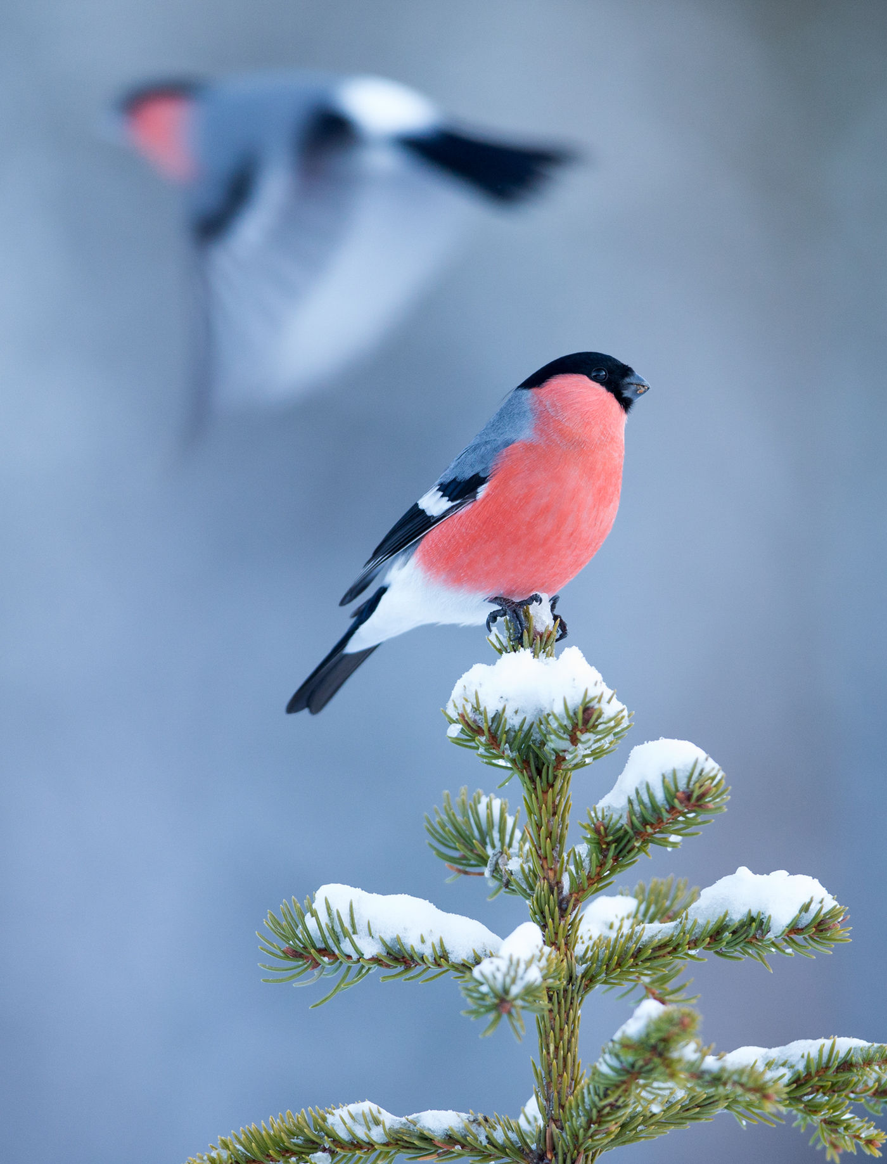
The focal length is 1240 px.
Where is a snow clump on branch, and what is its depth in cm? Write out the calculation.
Position in the image: (397, 924)
Endpoints: (315, 908), (500, 943)
Size in pixels = sqrt((500 - 315)^2 + (943 - 908)^2) = 188 px
True size ≈ 6.0 cm
Distance = focal length * true size / size in pixels = 1240 * 6.0 / 188 = 39.6 cm
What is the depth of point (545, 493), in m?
0.51
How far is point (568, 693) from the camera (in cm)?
39.9
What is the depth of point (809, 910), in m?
0.39
